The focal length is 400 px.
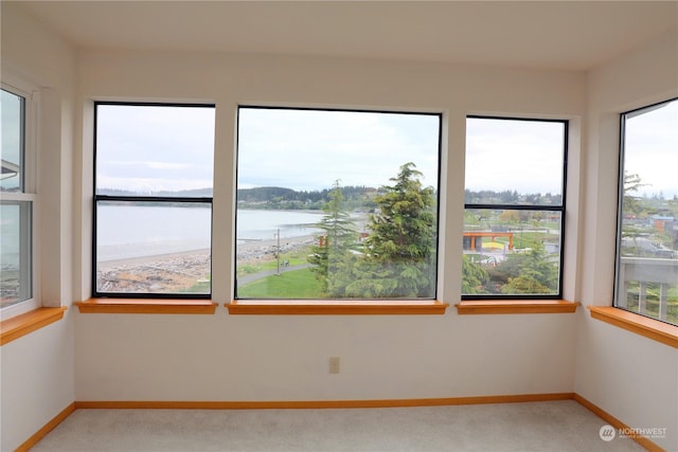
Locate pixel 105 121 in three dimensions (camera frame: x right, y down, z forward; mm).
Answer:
(-1707, -767, 2930)

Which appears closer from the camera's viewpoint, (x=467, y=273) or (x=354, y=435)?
(x=354, y=435)

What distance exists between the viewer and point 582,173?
3061 millimetres

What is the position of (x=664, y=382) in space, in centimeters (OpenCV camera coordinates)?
(194, 93, 239)

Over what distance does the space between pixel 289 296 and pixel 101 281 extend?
1.39 metres

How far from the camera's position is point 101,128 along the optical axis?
293cm

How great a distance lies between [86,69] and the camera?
275 centimetres

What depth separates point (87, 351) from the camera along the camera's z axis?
282cm

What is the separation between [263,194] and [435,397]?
2.00 metres

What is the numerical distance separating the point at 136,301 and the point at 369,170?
1.96 meters

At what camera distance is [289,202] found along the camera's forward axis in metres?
3.05

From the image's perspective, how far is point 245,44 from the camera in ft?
8.72

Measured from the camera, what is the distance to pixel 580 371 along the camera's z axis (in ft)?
10.1

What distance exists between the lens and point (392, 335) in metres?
2.96

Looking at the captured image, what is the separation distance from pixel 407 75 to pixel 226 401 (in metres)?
2.69

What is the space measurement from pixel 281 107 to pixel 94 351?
2200 mm

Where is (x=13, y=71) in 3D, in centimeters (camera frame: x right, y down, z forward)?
(-185, -88, 227)

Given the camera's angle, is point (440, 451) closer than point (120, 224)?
Yes

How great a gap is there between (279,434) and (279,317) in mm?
755

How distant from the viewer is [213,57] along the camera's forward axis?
2.81 m
